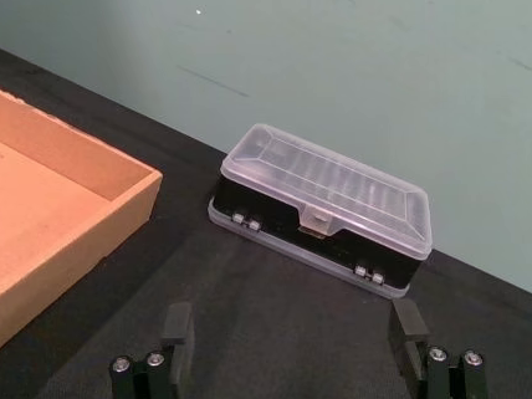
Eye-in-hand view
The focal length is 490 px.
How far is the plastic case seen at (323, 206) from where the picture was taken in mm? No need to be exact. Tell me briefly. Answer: Depth: 338 mm.
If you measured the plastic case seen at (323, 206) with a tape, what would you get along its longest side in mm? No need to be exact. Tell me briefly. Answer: 154 mm or so.
